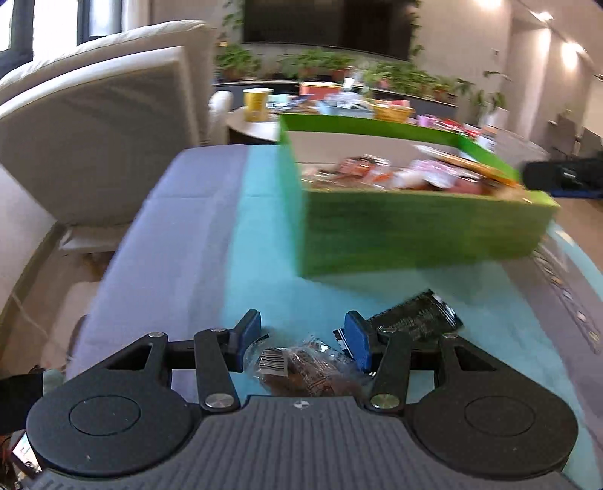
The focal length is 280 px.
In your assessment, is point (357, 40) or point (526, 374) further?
point (357, 40)

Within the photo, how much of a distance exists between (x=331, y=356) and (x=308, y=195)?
9.5 centimetres

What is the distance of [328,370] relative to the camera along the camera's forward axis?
13.0 cm

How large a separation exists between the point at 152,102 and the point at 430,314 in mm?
541

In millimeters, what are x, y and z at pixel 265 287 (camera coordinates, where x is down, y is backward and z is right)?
(23, -191, -24)

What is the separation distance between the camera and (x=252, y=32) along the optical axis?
70.92 inches

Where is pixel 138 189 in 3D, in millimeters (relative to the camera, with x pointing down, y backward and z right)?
(-166, -634, -418)

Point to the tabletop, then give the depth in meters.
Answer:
[196,233], 0.233 meters

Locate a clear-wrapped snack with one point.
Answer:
(302, 367)

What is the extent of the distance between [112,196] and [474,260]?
2.623ft

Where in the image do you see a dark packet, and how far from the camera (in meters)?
(417, 319), 0.166 meters

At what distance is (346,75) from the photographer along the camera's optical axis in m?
2.103

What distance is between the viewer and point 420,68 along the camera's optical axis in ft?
7.058

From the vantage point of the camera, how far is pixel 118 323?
0.153 m

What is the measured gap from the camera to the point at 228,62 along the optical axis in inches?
72.90

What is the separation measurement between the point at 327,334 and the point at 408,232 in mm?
99

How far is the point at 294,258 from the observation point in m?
0.216

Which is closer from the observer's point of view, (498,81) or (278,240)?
(278,240)

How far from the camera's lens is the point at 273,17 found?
1737mm

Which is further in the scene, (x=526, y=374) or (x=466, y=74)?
(x=466, y=74)
